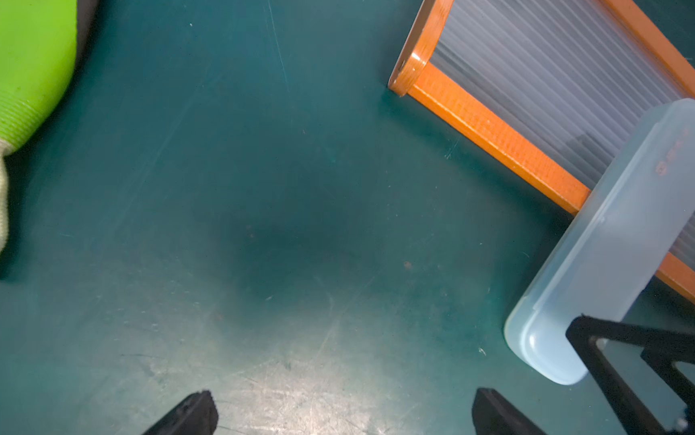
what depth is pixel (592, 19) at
Looks like 24.2 cm.
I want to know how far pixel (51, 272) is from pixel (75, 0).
About 12.4 cm, straight-line.
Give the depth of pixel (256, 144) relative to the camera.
About 16.5 cm.
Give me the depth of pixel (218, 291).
I'd say 15.1 cm.
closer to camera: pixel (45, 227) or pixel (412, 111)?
I'd say pixel (45, 227).
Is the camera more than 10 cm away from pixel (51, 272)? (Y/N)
Y.
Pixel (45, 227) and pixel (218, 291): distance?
Close to 8.7 cm.
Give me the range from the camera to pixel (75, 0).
Somewhere near 13.7 cm.
